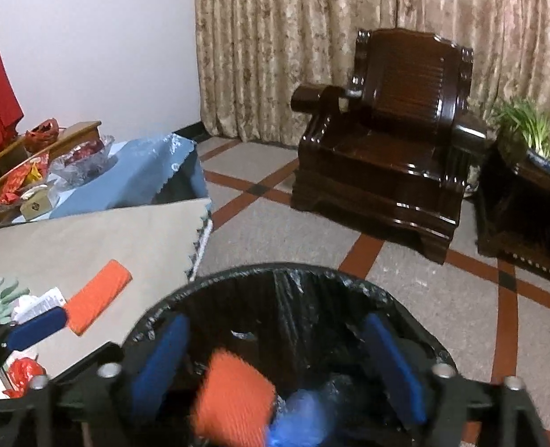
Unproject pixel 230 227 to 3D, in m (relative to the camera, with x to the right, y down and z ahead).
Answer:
(-0.216, 0.019, 1.309)

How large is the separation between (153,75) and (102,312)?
2228 millimetres

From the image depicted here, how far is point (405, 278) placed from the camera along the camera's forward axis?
3.175 ft

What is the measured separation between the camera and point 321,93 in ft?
3.45

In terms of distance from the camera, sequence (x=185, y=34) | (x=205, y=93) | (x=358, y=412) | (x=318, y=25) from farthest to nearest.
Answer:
(x=205, y=93), (x=185, y=34), (x=318, y=25), (x=358, y=412)

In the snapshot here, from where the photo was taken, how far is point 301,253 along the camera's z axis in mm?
1136

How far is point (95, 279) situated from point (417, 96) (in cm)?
160.5

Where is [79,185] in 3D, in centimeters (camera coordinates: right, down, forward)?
(-63.3, -13.8, 71.6)

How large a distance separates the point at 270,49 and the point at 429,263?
1.84 metres

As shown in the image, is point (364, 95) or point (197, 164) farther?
point (364, 95)

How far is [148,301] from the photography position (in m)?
0.34

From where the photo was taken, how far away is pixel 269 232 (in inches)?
49.77

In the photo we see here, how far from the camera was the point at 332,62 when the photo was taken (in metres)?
1.66

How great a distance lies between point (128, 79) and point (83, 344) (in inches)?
84.03

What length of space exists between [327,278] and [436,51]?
60.43 inches

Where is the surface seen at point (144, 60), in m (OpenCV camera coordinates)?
(-1.055, -1.350, 1.753)

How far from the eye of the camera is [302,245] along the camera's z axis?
3.865 ft

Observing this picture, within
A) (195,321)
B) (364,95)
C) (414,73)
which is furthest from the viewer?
(364,95)

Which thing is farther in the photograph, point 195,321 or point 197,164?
point 197,164

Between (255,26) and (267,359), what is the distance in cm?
224.2

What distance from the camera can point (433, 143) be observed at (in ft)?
4.19

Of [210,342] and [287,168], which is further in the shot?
[287,168]

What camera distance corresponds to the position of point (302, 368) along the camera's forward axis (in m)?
0.33
